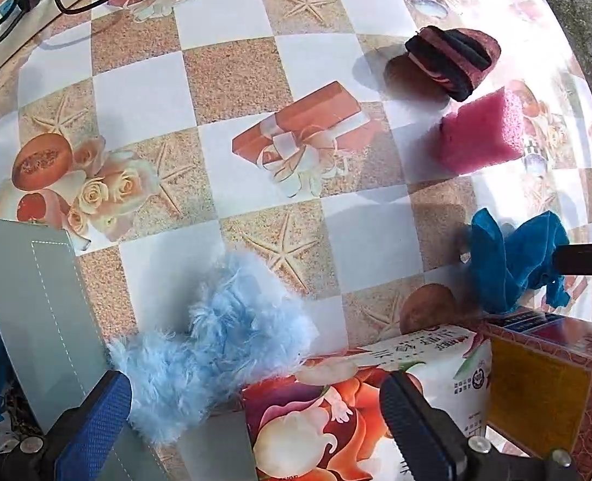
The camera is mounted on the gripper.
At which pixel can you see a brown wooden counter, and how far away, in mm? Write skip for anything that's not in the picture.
skip
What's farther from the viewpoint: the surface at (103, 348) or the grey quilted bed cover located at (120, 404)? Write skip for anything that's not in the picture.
skip
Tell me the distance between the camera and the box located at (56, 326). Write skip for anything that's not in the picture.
~131 millimetres
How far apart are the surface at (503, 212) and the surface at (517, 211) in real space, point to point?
~21 millimetres
